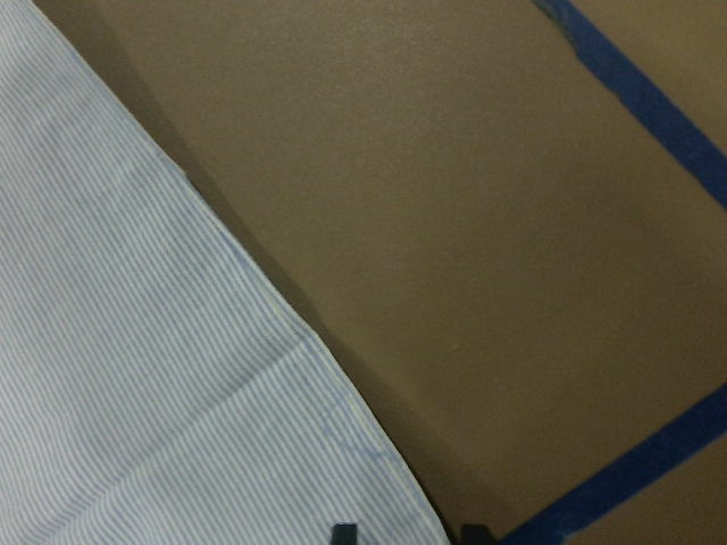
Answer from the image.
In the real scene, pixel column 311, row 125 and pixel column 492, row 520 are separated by 13.8 cm, point to point.
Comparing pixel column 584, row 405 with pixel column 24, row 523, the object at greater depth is pixel column 24, row 523.
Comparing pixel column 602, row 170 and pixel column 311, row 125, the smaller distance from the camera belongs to pixel column 602, row 170.
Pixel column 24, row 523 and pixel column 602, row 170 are 23.3 cm apart.
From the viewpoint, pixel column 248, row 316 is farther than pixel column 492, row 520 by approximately 2.3 cm.
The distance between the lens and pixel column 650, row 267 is 15.0 cm.
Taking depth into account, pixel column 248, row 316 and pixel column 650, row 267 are 12.5 cm apart.
